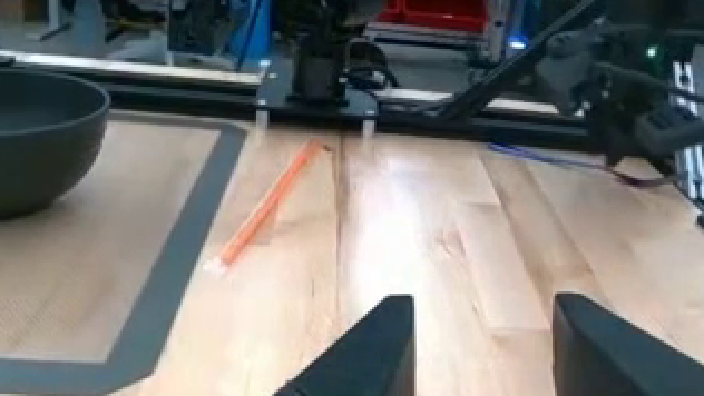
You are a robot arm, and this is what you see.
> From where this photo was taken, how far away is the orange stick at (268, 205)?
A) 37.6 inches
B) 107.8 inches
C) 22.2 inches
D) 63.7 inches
C) 22.2 inches
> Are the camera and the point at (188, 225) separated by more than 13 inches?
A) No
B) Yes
B) Yes
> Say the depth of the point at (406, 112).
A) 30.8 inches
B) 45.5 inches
A) 30.8 inches
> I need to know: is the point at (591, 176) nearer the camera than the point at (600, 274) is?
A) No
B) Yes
A) No
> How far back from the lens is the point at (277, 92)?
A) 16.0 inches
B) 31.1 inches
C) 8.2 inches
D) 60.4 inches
B) 31.1 inches
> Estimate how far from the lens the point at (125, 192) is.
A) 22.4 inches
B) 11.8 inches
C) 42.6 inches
A) 22.4 inches
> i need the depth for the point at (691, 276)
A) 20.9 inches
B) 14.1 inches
A) 20.9 inches
